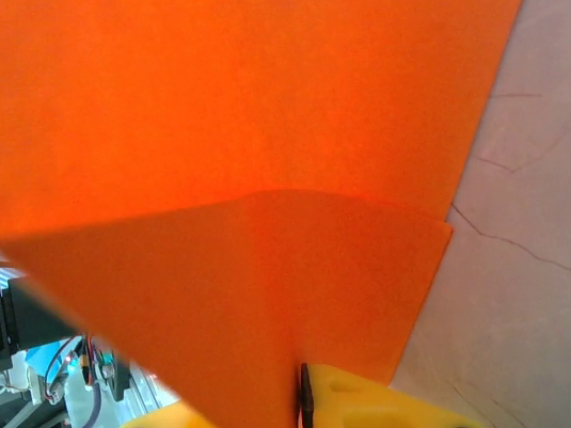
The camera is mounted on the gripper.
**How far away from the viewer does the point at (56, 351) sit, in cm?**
38.9 cm.

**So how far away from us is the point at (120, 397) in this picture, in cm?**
33.7 cm.

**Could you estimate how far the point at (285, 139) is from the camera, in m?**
0.097 m.

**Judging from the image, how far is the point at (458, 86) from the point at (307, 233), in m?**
0.044 m.

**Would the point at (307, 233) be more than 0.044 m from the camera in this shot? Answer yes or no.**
Yes.

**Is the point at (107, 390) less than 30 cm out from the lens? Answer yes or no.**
No.

